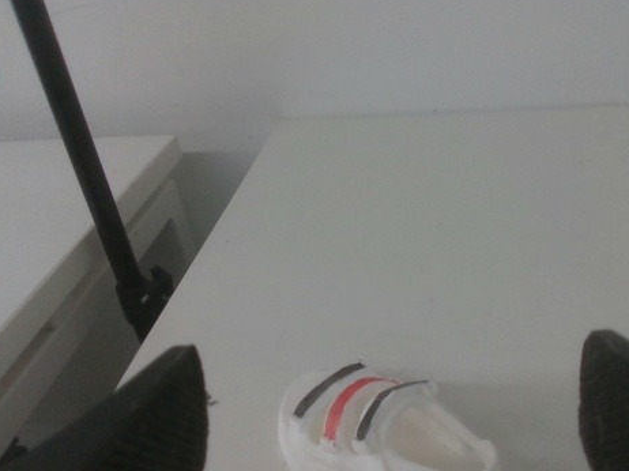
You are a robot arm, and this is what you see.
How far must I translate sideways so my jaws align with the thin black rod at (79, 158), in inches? The arm's lateral step to align the jaws with the thin black rod at (79, 158) is 8.3 in to the left.
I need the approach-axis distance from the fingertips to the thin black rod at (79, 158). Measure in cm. To be level with the thin black rod at (79, 158), the gripper must still advance 31.7 cm.
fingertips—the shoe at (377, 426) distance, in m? The distance separating the shoe at (377, 426) from the fingertips is 0.136 m.
